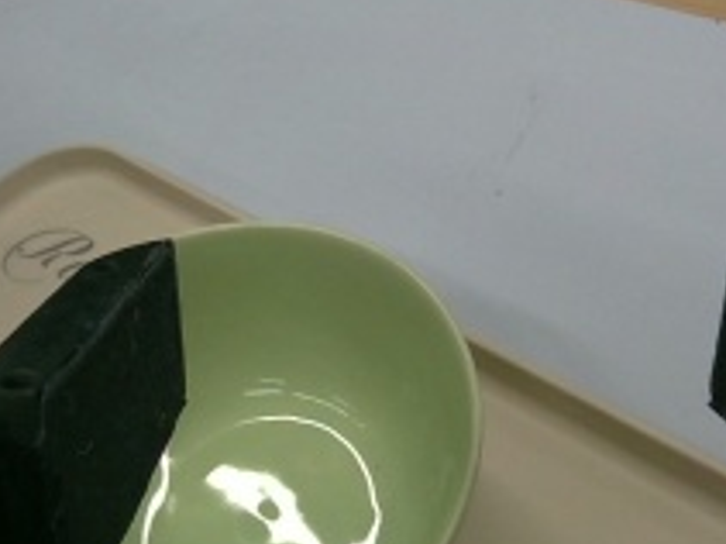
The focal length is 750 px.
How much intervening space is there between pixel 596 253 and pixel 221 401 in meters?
0.142

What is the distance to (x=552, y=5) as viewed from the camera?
382 millimetres

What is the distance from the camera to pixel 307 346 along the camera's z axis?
0.208 m

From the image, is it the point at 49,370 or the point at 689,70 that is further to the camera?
the point at 689,70

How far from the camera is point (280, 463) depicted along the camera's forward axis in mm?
208

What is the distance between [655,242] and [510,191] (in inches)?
2.30

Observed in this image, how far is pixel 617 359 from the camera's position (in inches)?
9.31

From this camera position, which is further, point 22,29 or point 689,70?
point 22,29

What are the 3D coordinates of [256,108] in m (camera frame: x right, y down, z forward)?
(-0.050, -0.078, 0.354)

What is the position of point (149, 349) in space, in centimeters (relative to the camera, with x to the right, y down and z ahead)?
(-2.4, 0.9, 8.5)

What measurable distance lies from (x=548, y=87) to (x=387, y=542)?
22.3 centimetres

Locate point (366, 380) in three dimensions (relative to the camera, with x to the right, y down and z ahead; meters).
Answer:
(0.001, 0.029, 0.203)

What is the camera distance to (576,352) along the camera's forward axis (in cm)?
24.1

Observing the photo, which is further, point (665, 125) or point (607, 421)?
point (665, 125)

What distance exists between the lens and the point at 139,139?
0.351 m

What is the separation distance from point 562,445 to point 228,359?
100 millimetres

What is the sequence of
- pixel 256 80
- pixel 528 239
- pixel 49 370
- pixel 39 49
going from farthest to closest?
pixel 39 49 → pixel 256 80 → pixel 528 239 → pixel 49 370

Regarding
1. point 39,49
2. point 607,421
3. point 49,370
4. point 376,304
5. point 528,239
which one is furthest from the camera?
point 39,49

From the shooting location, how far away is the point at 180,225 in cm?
30.4

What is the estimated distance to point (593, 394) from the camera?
22.0cm

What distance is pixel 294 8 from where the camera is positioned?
41.6 centimetres

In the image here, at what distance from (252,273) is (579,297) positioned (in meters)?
0.117
